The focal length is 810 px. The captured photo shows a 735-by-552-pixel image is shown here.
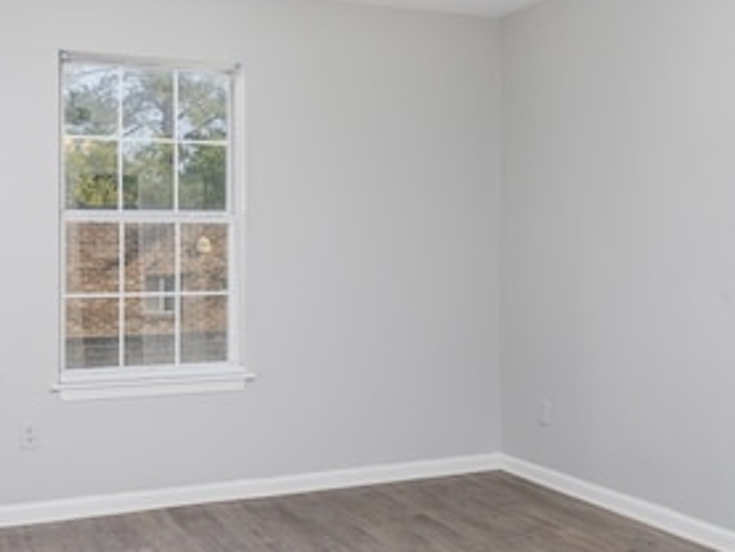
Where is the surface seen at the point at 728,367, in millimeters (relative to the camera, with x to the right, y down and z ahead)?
(1471, 382, 3654)

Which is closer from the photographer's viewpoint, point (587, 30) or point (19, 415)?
point (19, 415)

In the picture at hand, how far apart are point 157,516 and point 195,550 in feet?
1.63

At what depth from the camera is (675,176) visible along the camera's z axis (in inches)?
153

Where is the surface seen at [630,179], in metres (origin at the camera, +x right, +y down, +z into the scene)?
(1.22, -0.46, 4.09)

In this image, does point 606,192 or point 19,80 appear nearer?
point 19,80

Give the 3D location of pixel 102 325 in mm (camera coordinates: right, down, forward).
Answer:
(-1324, 243, 3857)

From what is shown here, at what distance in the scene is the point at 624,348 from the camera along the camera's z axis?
4.13 meters

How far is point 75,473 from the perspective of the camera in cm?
368

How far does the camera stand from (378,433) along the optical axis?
4.52m

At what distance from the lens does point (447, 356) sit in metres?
4.73

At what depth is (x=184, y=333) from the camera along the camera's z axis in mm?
4088

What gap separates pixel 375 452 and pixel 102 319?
167 centimetres

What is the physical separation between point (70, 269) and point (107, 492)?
1095mm

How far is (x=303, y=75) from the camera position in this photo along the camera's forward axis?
426cm

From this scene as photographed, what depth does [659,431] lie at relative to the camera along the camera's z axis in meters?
3.95

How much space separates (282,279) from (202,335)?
0.51 m

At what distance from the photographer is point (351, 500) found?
417 cm

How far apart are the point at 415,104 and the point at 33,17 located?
6.87 ft

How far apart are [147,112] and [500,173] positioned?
209 centimetres
